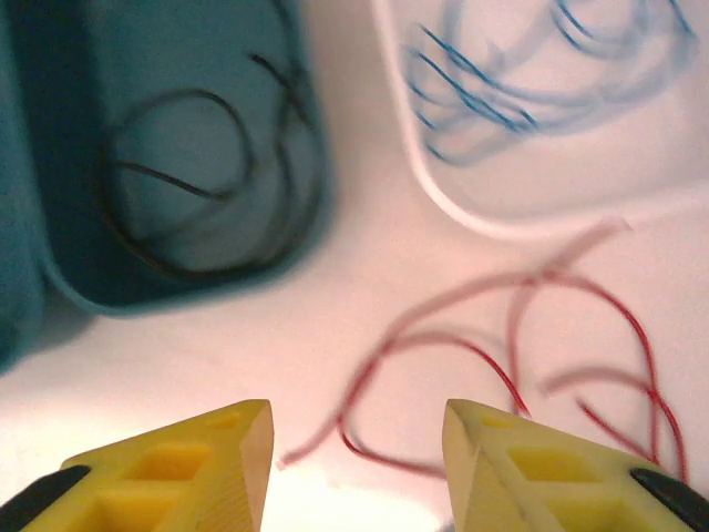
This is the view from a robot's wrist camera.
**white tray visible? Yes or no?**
yes

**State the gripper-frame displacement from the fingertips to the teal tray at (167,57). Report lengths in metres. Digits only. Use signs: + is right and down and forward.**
(-0.124, -0.067, 0.243)

